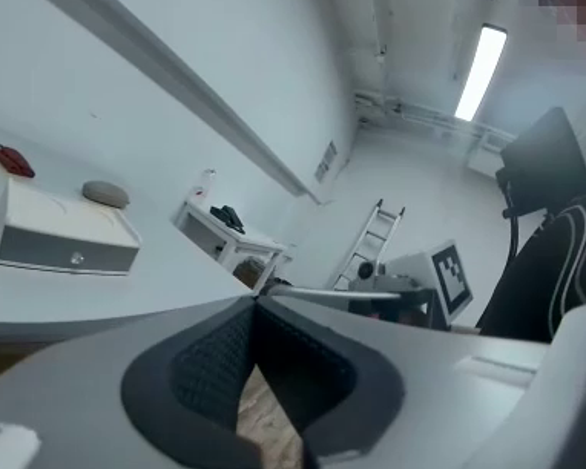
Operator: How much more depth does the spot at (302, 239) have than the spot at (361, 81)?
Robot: approximately 1.13 meters
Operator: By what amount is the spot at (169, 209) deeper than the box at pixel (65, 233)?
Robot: approximately 1.24 meters
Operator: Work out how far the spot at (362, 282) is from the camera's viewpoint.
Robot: approximately 0.24 meters
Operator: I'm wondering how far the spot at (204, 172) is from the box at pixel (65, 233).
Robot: approximately 1.46 meters
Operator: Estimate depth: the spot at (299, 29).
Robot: approximately 1.44 meters
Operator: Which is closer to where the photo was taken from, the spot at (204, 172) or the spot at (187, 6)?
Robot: the spot at (187, 6)
